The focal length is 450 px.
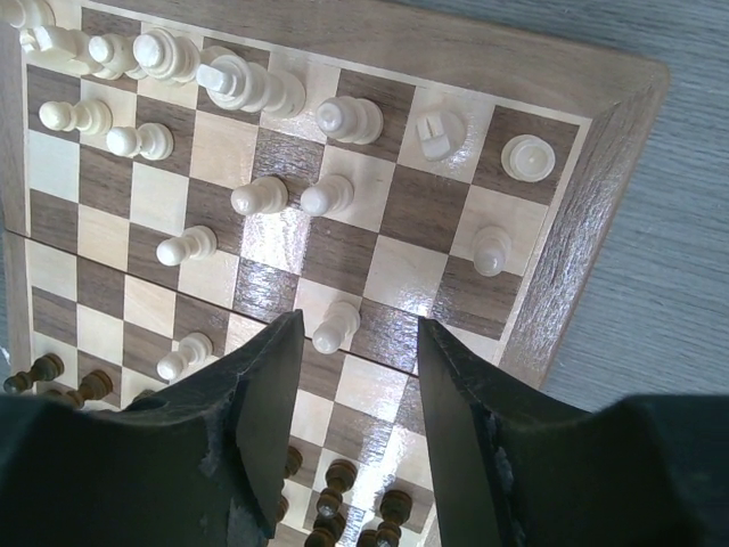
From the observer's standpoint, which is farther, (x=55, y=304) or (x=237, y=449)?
(x=55, y=304)

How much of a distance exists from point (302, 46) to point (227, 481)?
161 mm

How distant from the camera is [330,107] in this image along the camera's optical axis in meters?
0.137

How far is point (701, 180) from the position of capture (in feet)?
0.571

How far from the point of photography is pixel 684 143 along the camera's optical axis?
0.172m

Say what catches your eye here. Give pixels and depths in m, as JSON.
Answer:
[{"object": "lone pale pawn", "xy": [336, 325], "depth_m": 0.183}]

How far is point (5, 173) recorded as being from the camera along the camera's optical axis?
229mm

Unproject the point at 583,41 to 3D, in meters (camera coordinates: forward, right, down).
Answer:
(0.171, 0.084, -0.090)

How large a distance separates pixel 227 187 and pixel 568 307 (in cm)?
15.4

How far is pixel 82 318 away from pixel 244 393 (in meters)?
0.211

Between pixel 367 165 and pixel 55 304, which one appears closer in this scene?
pixel 367 165

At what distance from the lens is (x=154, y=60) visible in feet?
0.461

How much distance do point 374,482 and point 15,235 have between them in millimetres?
233

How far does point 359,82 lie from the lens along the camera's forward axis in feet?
0.567

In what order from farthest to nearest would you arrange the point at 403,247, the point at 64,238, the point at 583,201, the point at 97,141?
the point at 64,238 → the point at 97,141 → the point at 403,247 → the point at 583,201

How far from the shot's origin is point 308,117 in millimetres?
182

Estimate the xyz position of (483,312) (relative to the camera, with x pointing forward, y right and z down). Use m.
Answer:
(0.186, 0.049, 0.017)

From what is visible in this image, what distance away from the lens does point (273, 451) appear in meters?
0.102
